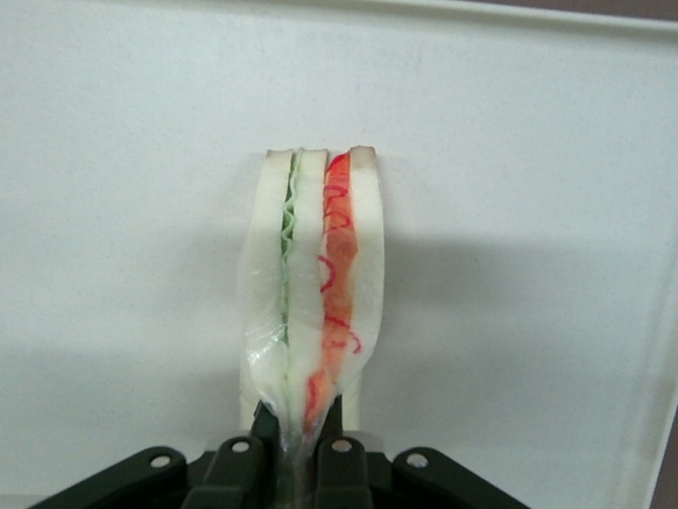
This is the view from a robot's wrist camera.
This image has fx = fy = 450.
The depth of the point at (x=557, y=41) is 0.19 m.
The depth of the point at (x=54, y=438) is 0.23 m.
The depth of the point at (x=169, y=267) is 0.21 m.
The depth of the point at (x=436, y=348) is 0.22 m.
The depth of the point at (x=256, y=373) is 0.14 m.
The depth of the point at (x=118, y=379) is 0.22 m.
